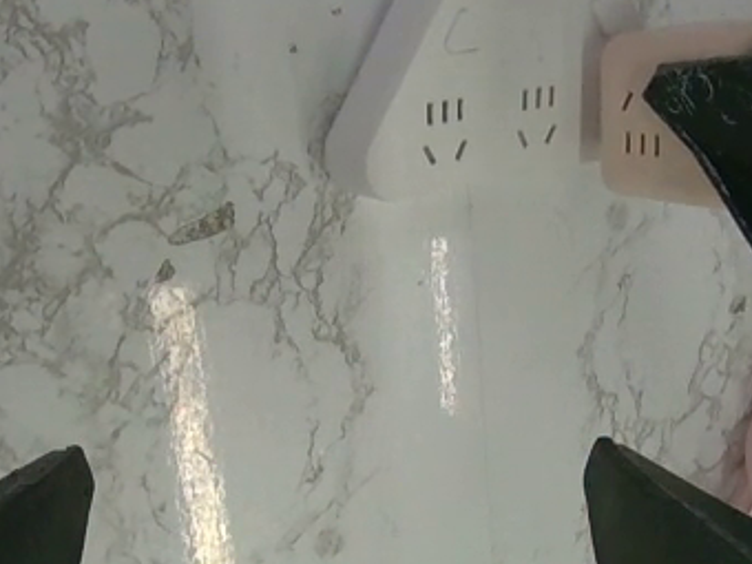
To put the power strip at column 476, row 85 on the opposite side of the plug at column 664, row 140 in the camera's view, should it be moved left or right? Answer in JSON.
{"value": "right"}
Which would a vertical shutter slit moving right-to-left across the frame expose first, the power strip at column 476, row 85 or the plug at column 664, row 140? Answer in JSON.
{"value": "the plug"}
